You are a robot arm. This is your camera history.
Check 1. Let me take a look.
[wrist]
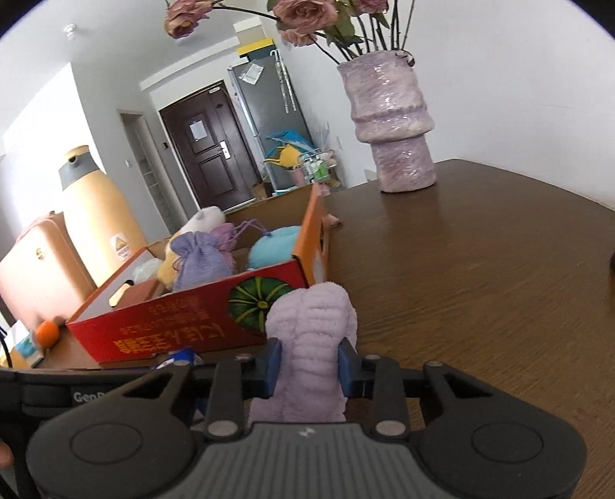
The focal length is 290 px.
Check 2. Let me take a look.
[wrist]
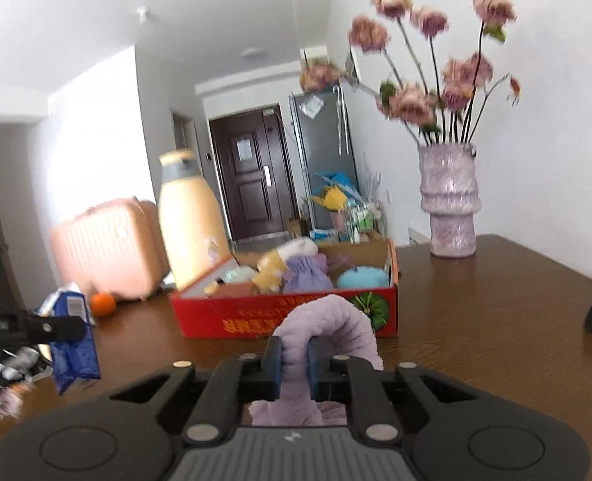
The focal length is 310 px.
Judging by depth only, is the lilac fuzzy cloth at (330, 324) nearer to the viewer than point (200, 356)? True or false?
true
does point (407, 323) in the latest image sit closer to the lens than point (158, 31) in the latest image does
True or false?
true
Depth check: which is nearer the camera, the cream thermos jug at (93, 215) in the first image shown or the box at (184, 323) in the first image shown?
the box
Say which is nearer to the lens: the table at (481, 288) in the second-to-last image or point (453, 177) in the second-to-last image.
the table at (481, 288) in the second-to-last image
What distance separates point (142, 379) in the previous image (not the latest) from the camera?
80 mm
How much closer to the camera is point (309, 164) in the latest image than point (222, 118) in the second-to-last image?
774 mm
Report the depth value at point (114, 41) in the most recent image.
2099 mm
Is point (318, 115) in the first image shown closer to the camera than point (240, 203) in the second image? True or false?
true
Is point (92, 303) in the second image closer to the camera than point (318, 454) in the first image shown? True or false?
false
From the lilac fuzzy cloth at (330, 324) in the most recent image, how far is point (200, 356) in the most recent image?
310 mm
